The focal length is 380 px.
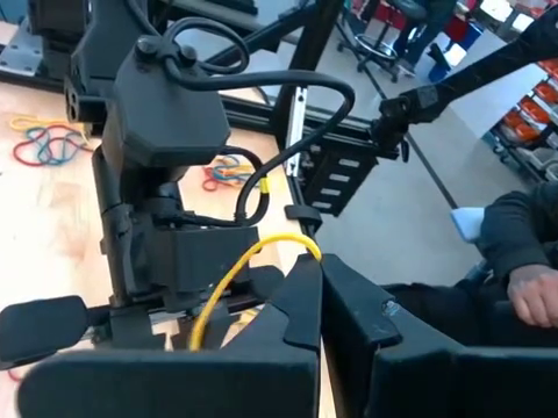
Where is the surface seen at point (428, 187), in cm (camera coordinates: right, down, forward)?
(95.9, -13.8, 240.7)

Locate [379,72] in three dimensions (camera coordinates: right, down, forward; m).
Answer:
(0.936, -1.270, 3.497)

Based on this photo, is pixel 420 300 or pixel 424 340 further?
pixel 420 300

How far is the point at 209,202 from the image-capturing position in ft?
1.74

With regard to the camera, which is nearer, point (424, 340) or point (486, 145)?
point (424, 340)

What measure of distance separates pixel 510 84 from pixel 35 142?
3.57 m

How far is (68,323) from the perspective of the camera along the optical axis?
0.629ft

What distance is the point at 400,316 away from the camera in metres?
0.07

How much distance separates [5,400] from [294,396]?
1.219ft

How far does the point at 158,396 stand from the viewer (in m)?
0.03

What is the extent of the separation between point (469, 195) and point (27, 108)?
8.479ft

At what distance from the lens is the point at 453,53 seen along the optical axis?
3764 millimetres

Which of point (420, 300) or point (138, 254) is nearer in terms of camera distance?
point (138, 254)

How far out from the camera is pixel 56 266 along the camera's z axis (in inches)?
15.35

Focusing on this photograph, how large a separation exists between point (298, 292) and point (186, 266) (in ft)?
0.43

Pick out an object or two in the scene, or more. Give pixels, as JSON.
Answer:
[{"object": "yellow band", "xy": [236, 272]}]

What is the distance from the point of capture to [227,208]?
0.54 metres

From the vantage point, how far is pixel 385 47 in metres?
3.52
